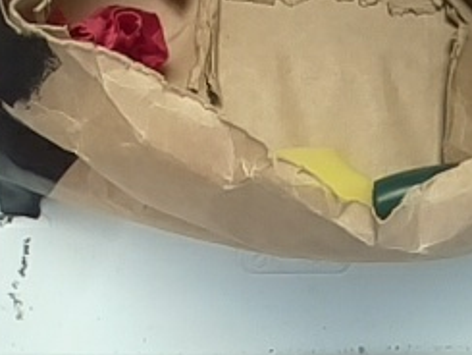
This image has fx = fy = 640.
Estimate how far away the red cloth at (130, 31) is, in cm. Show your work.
Actual span ~ 3.3 cm
Opposite edges: (86, 15), (165, 45)
Span in pixels = sqrt((165 - 86)**2 + (45 - 15)**2) = 85 px
Depth = focal length * actual span / span in pixels = 640 * 3.3 / 85 = 24.8 cm
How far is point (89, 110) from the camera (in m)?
0.163
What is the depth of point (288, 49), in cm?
27.8
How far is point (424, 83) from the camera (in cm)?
27.6
